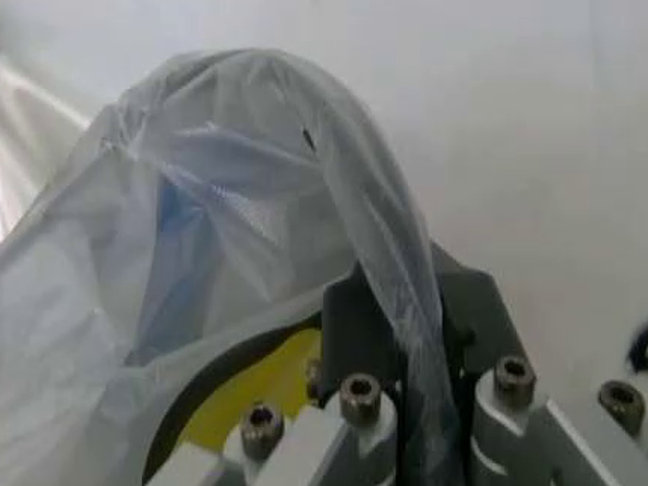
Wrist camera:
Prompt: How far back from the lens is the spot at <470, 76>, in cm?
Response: Roughly 34.1 cm

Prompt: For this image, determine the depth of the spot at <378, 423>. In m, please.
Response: Roughly 0.088 m

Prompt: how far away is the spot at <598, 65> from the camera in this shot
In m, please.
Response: Roughly 0.335 m

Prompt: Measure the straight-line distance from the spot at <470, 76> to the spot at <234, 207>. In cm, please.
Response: Roughly 24.0 cm

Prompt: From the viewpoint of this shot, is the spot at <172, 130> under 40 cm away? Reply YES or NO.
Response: YES

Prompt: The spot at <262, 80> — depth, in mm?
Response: Roughly 136 mm

